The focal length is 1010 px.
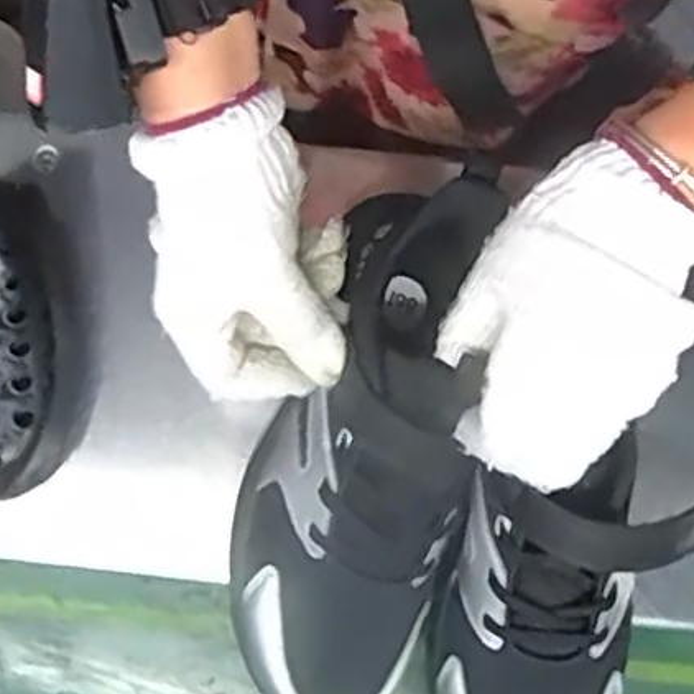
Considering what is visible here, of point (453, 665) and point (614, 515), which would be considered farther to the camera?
point (453, 665)

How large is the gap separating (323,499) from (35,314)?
16.0 centimetres

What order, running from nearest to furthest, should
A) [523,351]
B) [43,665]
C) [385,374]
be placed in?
[523,351]
[385,374]
[43,665]

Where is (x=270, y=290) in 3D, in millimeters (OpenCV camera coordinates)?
(-32, -24, 423)

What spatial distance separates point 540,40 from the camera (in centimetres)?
47.5

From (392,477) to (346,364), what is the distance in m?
0.053

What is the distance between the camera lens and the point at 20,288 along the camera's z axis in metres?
0.463

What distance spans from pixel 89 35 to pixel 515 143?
1.000 ft

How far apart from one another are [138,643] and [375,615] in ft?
0.460

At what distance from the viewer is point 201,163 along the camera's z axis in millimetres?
396

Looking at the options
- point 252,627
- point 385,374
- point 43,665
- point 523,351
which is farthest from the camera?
point 43,665

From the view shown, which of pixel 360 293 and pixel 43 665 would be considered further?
pixel 43 665

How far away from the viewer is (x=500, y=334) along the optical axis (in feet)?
1.250

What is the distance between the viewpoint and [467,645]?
1.566ft

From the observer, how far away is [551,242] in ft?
1.221

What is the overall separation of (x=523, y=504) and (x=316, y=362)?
0.352 feet

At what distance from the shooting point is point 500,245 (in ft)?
1.281

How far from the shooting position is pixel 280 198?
409 mm

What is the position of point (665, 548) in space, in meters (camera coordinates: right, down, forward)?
(0.137, 0.086, 0.448)

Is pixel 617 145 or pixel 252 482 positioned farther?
pixel 252 482

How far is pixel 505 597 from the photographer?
45.4cm

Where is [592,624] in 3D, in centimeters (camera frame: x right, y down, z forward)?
(10.9, 12.3, 46.6)

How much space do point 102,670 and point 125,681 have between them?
1.3 centimetres
